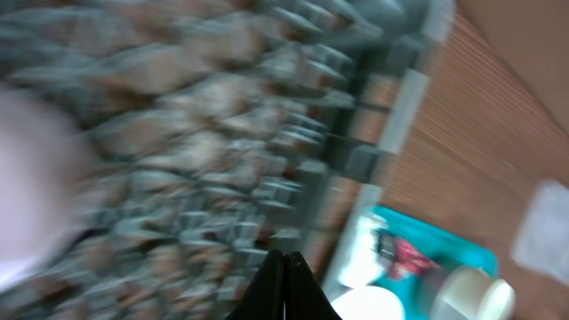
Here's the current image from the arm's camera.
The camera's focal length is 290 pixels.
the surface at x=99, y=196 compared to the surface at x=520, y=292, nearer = surface at x=99, y=196
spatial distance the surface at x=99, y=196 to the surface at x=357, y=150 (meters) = 0.209
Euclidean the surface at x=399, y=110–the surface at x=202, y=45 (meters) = 0.166
